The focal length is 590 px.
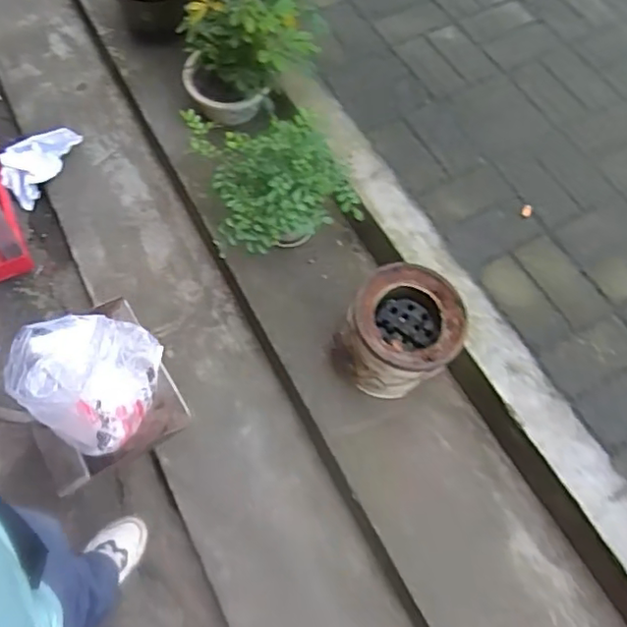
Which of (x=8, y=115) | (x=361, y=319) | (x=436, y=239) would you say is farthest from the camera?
(x=8, y=115)

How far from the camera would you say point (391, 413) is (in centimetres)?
121.6

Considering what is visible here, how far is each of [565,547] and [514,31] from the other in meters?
1.063

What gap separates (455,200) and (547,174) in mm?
205

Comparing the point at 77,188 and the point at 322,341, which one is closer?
the point at 322,341

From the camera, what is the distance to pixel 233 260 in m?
1.304

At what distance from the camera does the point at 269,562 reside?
1235 mm

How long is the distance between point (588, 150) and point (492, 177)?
0.647 ft

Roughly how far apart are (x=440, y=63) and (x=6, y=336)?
3.922 ft

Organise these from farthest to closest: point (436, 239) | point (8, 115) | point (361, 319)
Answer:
point (8, 115)
point (436, 239)
point (361, 319)

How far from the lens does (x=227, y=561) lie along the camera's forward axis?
48.57 inches

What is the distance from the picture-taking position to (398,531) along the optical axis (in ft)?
3.876

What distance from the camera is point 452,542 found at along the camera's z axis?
3.841 ft

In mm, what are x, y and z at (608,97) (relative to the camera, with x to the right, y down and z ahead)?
(592, -449, 1264)

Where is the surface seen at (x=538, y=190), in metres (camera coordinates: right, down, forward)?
(0.442, -0.257, 1.250)

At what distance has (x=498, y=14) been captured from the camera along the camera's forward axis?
4.582 ft

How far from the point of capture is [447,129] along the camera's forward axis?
52.40 inches

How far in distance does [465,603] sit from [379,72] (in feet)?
3.532

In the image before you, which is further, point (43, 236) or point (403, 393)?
point (43, 236)

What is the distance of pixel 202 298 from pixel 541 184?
766 millimetres

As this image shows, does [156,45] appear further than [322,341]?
Yes

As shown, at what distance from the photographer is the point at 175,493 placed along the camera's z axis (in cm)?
125.5

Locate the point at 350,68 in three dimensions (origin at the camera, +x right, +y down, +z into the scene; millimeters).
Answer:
(82, -584, 1369)
